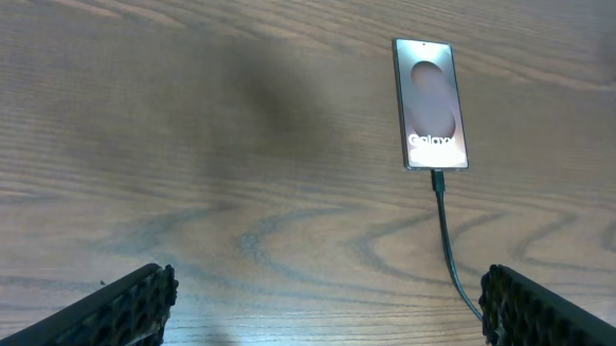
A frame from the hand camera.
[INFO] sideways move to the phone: 11.9 centimeters to the right
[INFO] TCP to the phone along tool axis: 31.9 centimeters
